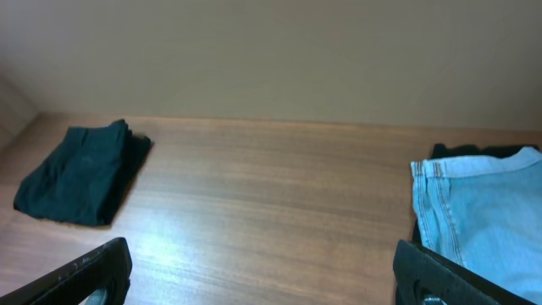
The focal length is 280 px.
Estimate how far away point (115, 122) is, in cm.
68.5
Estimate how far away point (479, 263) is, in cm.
38.1
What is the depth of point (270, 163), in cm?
61.8
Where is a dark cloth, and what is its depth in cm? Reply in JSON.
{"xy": [70, 191], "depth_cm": 63.1}
